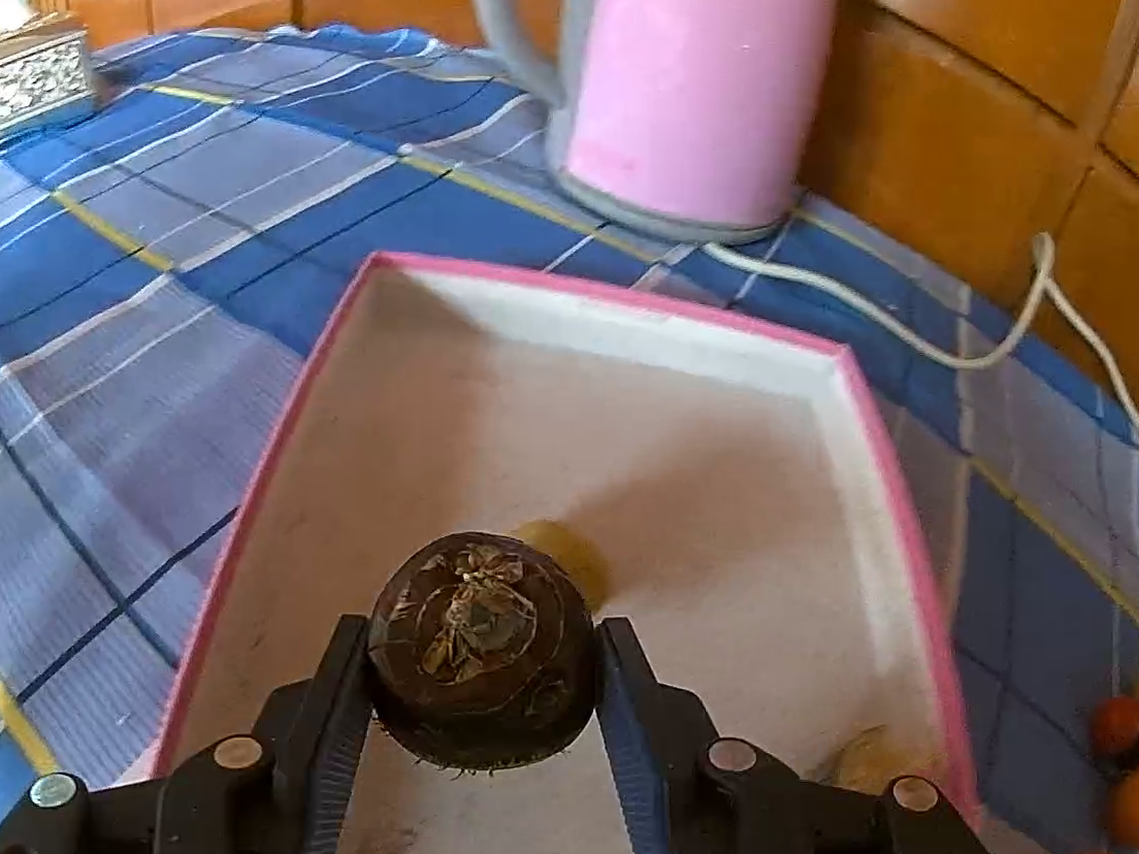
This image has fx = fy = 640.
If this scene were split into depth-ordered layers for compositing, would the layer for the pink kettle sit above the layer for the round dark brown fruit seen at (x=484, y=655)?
no
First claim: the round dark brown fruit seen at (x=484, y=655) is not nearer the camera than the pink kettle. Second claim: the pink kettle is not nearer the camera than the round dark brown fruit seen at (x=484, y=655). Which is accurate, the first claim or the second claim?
the second claim
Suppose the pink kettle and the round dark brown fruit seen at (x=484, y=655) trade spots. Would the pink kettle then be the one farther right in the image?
no
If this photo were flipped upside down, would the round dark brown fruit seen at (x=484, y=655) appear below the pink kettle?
no
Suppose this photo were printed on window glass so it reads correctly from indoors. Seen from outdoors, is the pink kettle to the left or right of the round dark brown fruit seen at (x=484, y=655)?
left
